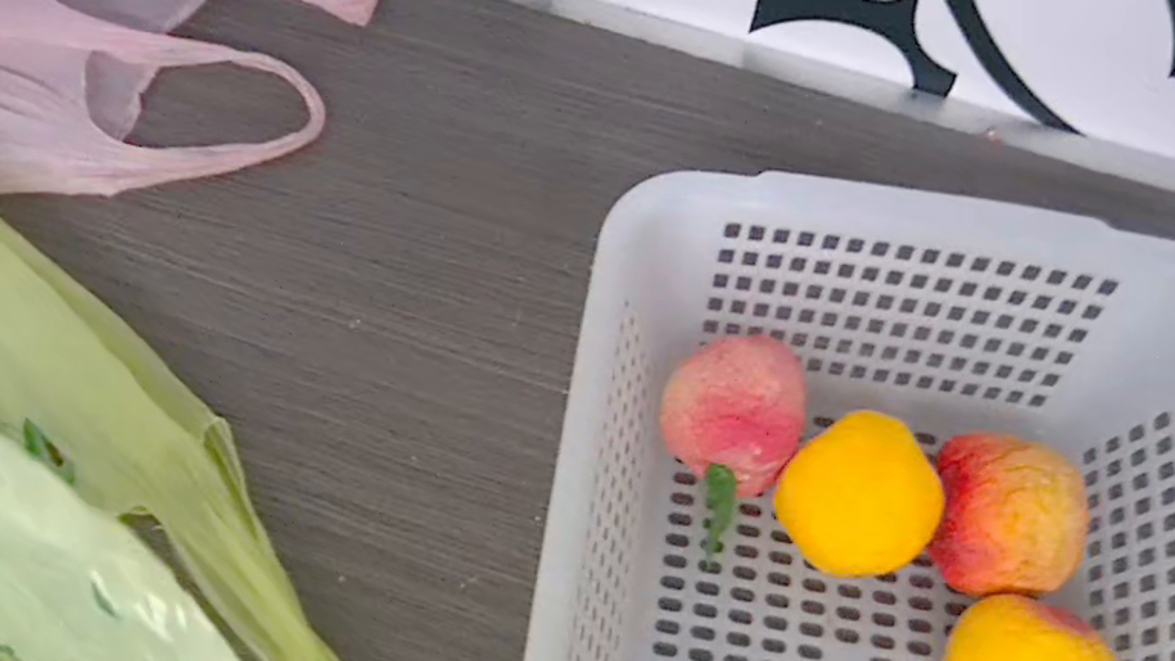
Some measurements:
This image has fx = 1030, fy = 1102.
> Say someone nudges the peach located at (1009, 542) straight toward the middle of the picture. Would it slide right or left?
left
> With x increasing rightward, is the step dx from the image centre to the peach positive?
yes
